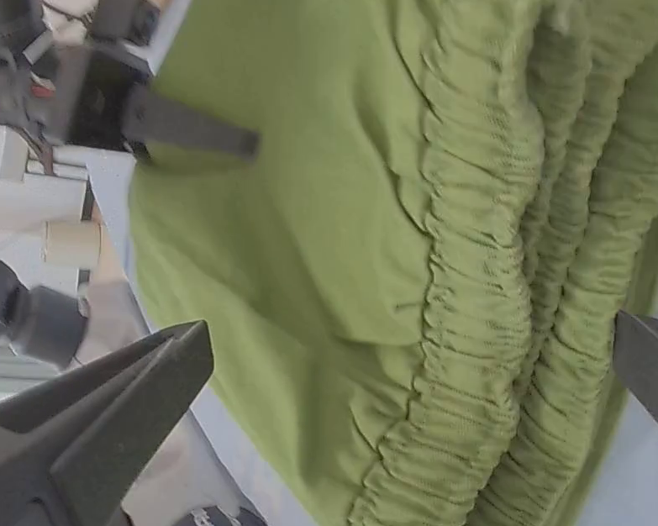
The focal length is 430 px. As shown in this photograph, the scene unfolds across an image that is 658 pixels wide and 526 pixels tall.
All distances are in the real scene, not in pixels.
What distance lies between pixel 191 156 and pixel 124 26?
89 mm

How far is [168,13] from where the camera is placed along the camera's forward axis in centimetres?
46.0

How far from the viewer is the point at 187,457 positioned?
32.8cm

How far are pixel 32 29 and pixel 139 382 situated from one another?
226 mm

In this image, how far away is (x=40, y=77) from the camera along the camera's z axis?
206mm

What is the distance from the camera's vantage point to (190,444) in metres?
0.339

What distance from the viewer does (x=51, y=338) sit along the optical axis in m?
0.446

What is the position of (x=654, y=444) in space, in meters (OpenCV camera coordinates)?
(0.085, 0.057, 0.103)

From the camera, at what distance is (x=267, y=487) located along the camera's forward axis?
0.262m

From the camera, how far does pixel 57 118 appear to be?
0.626 ft

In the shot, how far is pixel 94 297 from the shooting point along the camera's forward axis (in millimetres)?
494

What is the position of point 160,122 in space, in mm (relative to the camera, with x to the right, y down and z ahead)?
(-88, -66, 210)

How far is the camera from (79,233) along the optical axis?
300.1 cm

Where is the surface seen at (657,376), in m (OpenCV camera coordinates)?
(0.062, 0.027, 0.074)
